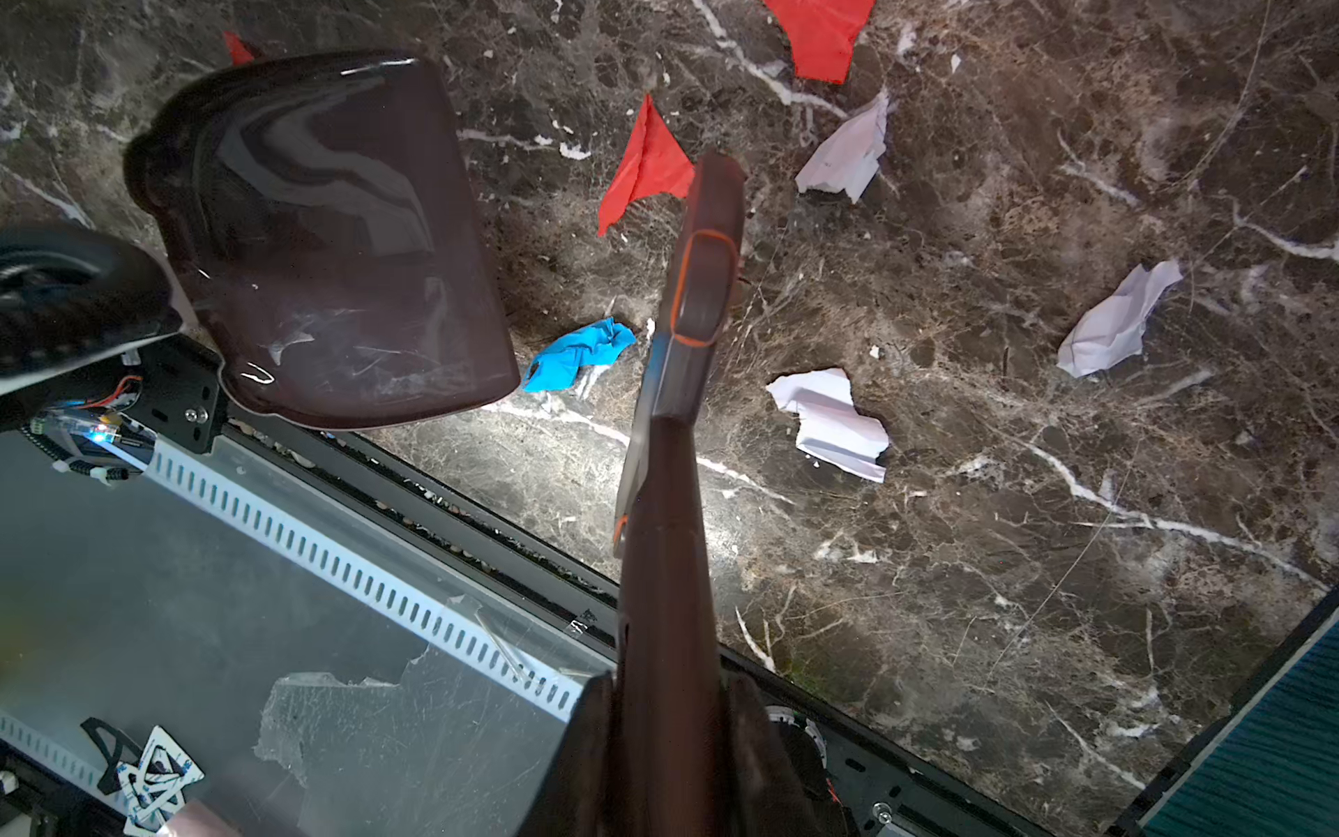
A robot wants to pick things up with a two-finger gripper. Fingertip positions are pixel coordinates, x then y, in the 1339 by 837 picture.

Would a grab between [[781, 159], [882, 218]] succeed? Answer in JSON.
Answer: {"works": true}

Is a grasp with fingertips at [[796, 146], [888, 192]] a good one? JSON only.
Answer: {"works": true}

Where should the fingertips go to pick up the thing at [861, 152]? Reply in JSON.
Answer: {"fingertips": [[796, 134], [891, 202]]}

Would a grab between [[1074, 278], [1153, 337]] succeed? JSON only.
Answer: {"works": true}

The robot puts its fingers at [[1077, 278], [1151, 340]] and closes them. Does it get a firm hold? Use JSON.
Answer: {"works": true}

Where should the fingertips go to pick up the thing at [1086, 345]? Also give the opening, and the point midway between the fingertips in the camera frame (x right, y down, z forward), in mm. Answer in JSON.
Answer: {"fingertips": [[1091, 259], [1140, 359]], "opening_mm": 63, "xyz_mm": [265, -69, 275]}

